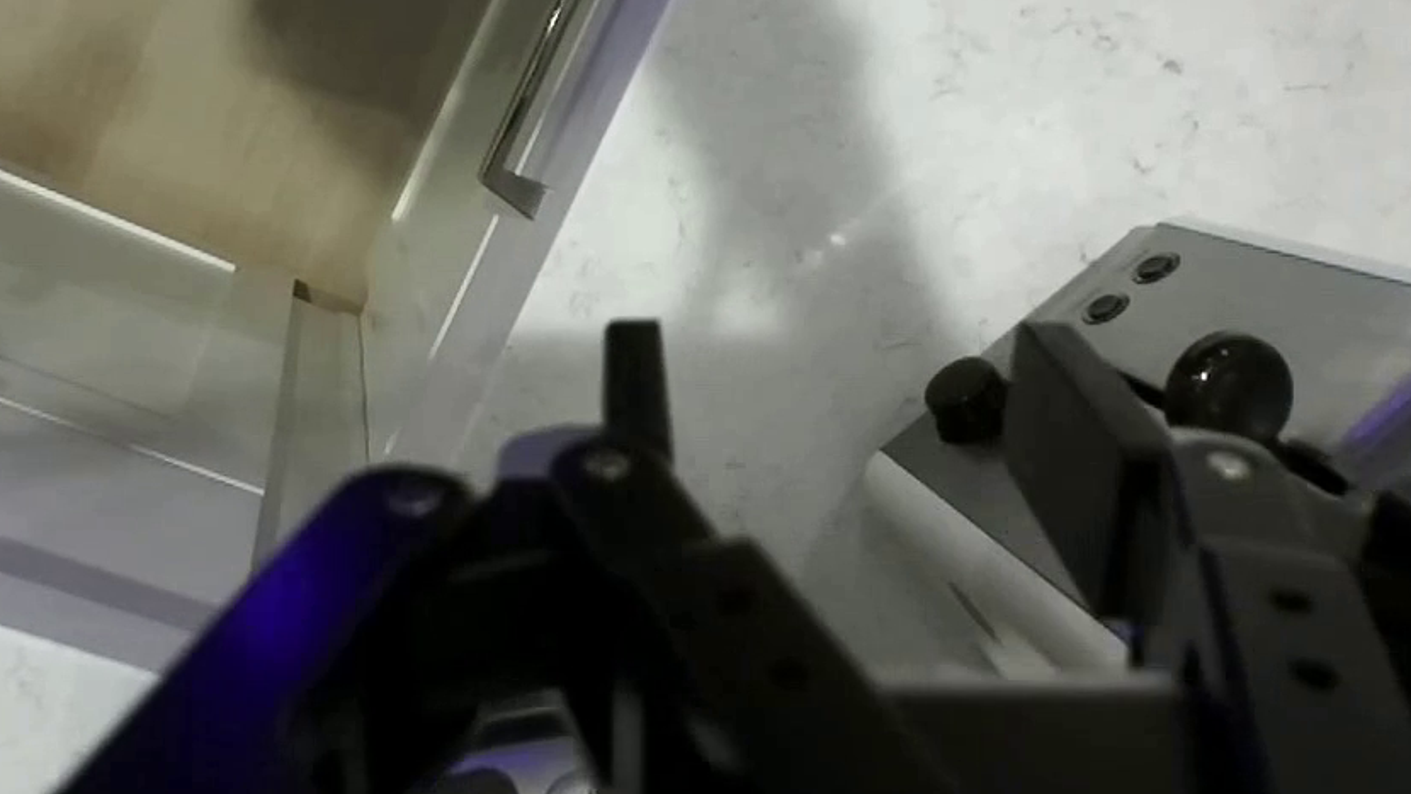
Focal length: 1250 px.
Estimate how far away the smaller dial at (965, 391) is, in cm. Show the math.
Physical size: about 2.9 cm
Edges: (965, 357), (965, 446)
Apparent size = 446 - 357 = 89 px
Distance = focal length * physical size / apparent size = 1250 * 2.9 / 89 = 40.7 cm
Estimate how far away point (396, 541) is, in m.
0.11
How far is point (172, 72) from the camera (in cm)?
128.7
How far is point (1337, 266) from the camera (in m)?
0.37
